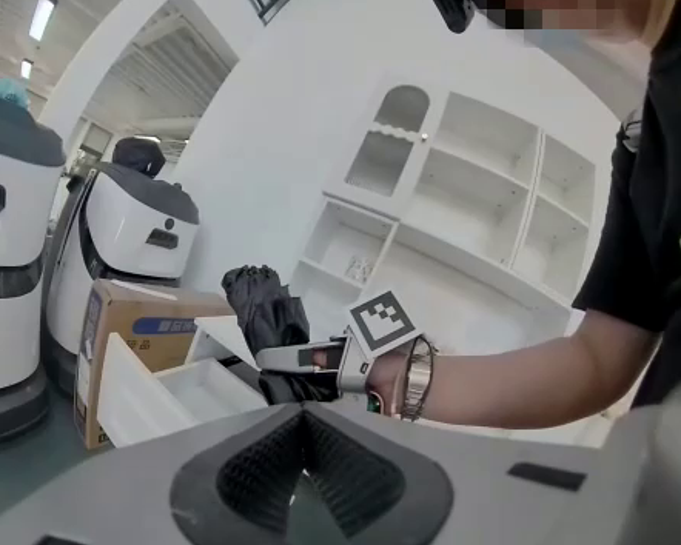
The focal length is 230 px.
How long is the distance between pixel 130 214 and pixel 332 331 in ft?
3.151

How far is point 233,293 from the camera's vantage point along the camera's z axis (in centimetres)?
29.0

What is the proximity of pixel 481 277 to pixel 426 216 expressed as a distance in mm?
342

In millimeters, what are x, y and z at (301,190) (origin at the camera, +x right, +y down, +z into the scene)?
(-186, -413, 1113)

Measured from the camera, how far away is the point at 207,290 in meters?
1.135

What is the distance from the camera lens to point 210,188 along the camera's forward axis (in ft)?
4.046

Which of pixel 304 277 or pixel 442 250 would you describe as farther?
pixel 304 277

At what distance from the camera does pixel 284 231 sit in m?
1.100

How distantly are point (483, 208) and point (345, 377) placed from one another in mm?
1041

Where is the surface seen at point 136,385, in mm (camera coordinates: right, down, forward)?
(-296, 169, 238)

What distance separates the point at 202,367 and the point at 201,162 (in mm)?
1375

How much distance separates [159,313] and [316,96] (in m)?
1.377

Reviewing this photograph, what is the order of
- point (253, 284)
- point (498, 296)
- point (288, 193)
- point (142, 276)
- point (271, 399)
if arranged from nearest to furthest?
point (271, 399) → point (253, 284) → point (142, 276) → point (498, 296) → point (288, 193)

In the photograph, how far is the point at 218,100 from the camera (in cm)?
135.1

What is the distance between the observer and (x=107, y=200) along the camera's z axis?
602mm

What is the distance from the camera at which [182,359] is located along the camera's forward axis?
75.2cm

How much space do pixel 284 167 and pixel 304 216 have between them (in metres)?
0.318

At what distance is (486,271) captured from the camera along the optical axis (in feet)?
2.651

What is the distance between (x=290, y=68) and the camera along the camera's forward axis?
4.100 ft

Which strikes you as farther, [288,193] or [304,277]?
[288,193]

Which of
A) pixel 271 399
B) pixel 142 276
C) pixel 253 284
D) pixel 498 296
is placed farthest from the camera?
pixel 498 296

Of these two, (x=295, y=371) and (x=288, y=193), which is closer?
(x=295, y=371)

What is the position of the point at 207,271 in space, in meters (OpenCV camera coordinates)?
(-0.737, -0.010, 1.154)
